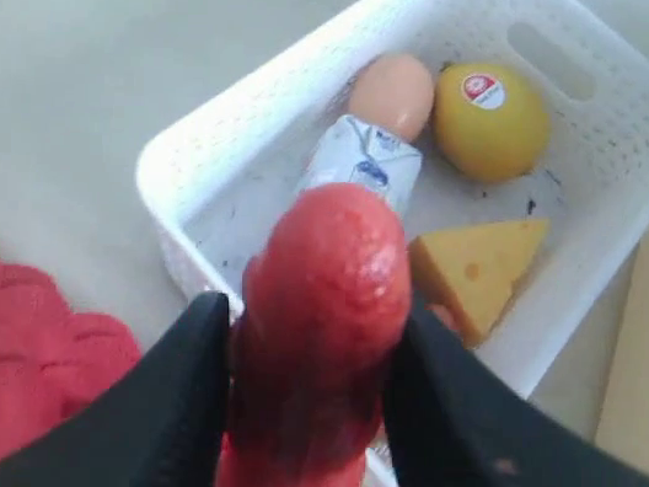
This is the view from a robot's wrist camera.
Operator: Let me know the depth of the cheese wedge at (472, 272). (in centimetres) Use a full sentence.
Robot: From where the picture was taken, the cheese wedge at (472, 272) is about 27 cm away.
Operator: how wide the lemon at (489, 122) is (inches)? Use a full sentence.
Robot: A gripper closing on the lemon at (489, 122) needs an opening of about 2 in.
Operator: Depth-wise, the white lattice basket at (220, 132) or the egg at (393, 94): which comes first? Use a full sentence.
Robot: For the white lattice basket at (220, 132) versus the egg at (393, 94), closer to the camera is the white lattice basket.
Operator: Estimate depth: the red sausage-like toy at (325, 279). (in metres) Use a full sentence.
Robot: The camera sees the red sausage-like toy at (325, 279) at a depth of 0.08 m.
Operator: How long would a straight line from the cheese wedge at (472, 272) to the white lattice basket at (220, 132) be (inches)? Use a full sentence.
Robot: A string stretched from the cheese wedge at (472, 272) to the white lattice basket at (220, 132) would measure 5 in.
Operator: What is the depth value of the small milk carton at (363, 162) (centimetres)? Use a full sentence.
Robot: From the lens, the small milk carton at (363, 162) is about 26 cm away.
